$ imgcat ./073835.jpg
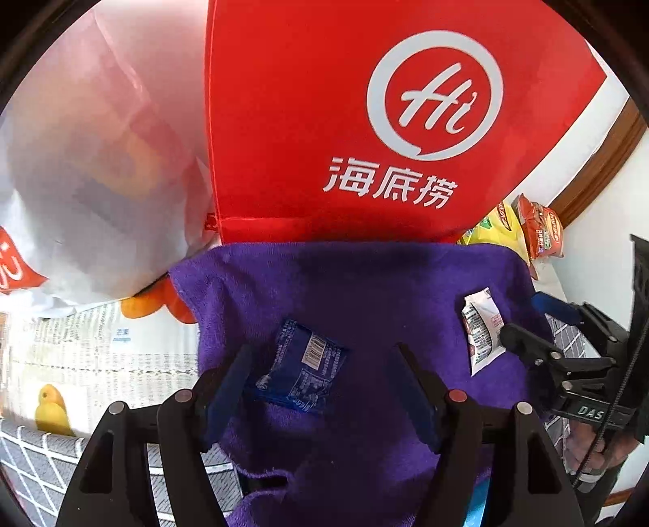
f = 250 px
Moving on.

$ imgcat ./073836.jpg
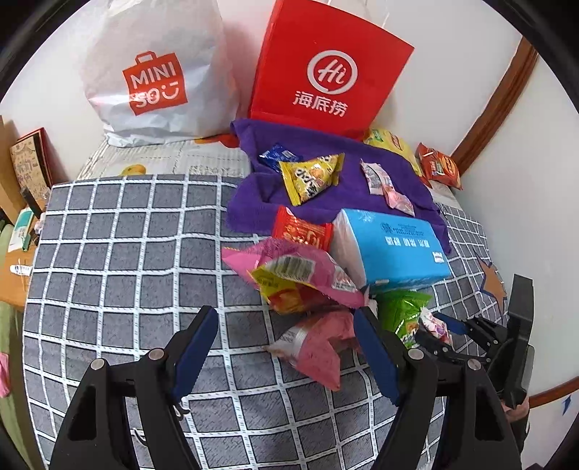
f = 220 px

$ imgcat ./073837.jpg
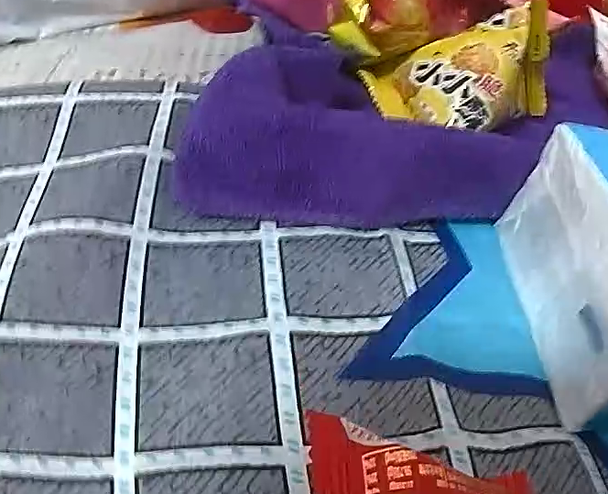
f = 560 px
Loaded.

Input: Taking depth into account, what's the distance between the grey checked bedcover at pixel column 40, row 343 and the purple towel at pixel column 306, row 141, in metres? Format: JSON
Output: {"value_m": 0.097}
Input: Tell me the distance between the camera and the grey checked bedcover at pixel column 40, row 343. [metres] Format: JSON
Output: {"value_m": 0.144}
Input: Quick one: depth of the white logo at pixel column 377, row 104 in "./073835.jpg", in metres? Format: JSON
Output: {"value_m": 0.095}
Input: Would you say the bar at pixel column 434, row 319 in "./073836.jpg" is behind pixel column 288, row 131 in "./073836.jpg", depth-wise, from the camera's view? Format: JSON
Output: {"value": false}
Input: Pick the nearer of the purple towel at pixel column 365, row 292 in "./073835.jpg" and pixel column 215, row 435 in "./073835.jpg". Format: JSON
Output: {"value": "pixel column 215, row 435 in \"./073835.jpg\""}
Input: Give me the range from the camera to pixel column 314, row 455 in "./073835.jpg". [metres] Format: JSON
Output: {"value_m": 0.134}
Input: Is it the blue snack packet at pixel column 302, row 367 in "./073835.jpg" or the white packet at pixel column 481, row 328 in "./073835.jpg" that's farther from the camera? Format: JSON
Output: {"value": "white packet"}
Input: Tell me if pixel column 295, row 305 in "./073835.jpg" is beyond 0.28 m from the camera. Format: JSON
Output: {"value": false}
